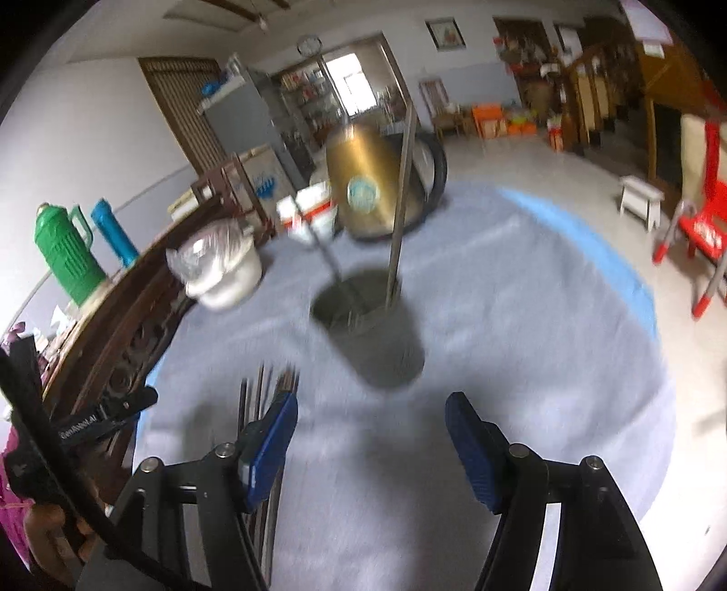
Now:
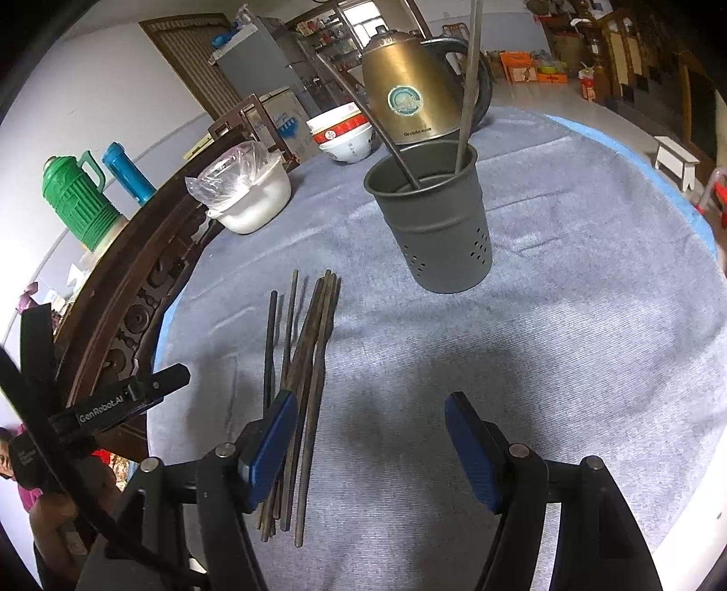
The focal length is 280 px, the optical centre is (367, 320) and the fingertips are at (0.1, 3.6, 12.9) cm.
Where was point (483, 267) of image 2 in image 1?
[413, 372]
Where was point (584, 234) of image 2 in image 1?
[514, 329]
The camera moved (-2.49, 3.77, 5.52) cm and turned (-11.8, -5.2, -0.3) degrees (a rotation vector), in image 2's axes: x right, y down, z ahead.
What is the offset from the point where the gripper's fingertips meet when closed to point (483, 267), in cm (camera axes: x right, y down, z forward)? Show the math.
Match in image 1: (413, 372)
Lens distortion: too large to triangulate
Estimated depth ~ 20.8 cm
Right of the camera ~ 9.2 cm
Down from the camera ~ -4.3 cm
Offset = (right, down, depth) - fingertips = (9.2, -4.3, 20.8) - (0.1, 3.6, 12.9) = (9.1, -7.9, 7.9) cm
Would the fingertips close on that exact spot? no
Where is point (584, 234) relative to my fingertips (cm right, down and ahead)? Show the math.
Match in image 1: (514, 329)
Lens distortion: too large to triangulate
Estimated depth ~ 19.4 cm
Right of the camera ~ 20.2 cm
Down from the camera ~ -8.0 cm
Offset = (right, down, depth) - fingertips = (20.2, -8.0, 19.4) - (0.1, 3.6, 12.9) = (20.1, -11.6, 6.5) cm
Would the fingertips close on that exact spot? no
